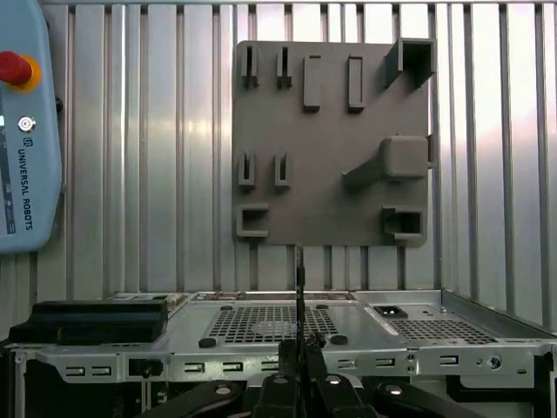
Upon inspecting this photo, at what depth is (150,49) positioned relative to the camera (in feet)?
1.223

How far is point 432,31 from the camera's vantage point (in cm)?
37.8

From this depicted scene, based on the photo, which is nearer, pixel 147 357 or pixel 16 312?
pixel 147 357

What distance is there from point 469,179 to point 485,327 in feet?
0.541

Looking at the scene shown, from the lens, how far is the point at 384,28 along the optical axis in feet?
1.234

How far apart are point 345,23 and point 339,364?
0.347 metres

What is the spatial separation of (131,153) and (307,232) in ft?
0.676

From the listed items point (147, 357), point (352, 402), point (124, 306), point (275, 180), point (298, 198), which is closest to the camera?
point (352, 402)

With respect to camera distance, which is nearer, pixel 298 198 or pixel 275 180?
pixel 275 180

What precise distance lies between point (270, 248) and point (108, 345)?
19.0 centimetres

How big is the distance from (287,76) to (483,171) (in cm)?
23.4

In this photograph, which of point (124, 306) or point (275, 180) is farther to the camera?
point (275, 180)

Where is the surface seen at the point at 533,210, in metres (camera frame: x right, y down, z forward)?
(0.279, -0.004, 0.371)

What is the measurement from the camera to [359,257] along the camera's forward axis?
37.0 centimetres

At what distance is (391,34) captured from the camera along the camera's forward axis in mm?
376

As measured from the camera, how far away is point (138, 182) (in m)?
0.368

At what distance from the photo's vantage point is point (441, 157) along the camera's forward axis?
37.2 centimetres

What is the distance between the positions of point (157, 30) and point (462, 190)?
375 mm

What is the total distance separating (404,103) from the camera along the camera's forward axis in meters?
0.367

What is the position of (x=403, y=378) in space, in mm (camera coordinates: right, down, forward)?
(75, 98, 203)

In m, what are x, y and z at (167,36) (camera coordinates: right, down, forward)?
(-0.120, -0.194, 0.373)

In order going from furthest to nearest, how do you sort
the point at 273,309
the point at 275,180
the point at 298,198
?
the point at 298,198
the point at 275,180
the point at 273,309

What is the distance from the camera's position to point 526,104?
374 mm
